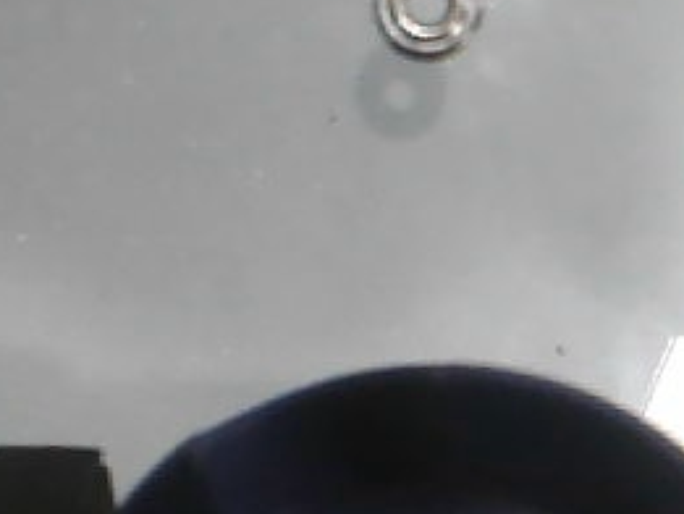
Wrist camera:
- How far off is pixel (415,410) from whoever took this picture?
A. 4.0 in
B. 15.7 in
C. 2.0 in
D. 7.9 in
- A. 4.0 in
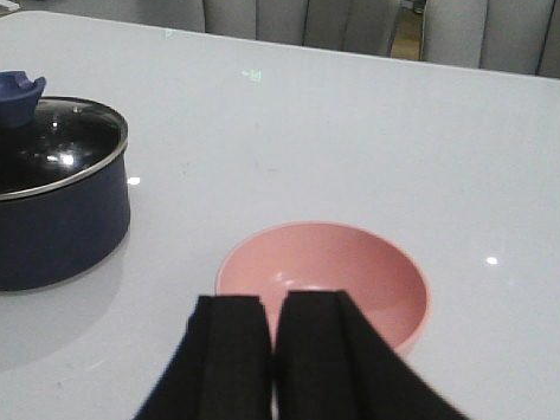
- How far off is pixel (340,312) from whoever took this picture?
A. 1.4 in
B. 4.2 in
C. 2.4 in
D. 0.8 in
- B. 4.2 in
